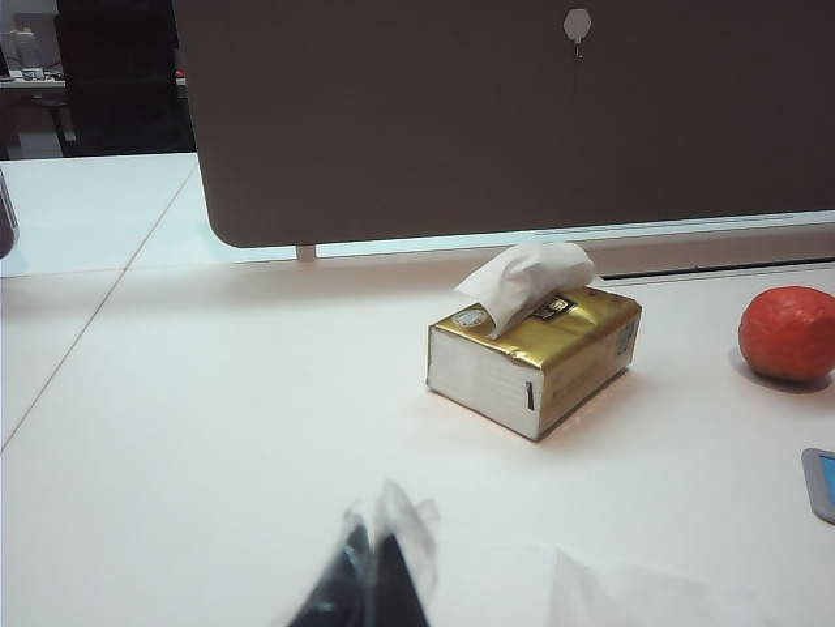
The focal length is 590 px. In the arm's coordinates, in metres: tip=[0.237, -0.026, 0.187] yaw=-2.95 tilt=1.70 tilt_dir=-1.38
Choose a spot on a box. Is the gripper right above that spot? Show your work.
Box: pixel (549, 366)
Where the gripper would land: below the picture
Offset right in the picture ≈ 0.079 m
Offset up in the picture ≈ 0.258 m
Picture right, in the arm's axes = (cos(yaw), sin(yaw)) = (cos(-2.95), sin(-2.95)) = (-0.982, -0.190)
Picture up, in the arm's axes = (-sin(yaw), cos(yaw)) = (0.190, -0.982)
Move = offset right · picture right + offset up · picture up = 0.079 · (-0.982, -0.190) + 0.258 · (0.190, -0.982) = (-0.029, -0.268) m
New position = tip + move = (0.237, -0.026) + (-0.029, -0.268) = (0.208, -0.294) m
Length of the move = √((-0.029)² + (-0.268)²) = 0.270 m
Lined up (within 0.02 m)? 0.270 ≥ 0.02, so no
